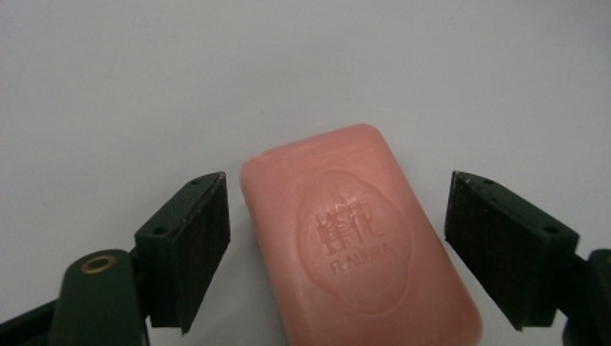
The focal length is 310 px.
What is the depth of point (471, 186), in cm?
8.3
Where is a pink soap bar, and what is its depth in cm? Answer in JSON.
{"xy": [369, 290], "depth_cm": 8.4}
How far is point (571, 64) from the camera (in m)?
0.16
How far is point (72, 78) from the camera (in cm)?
15.2
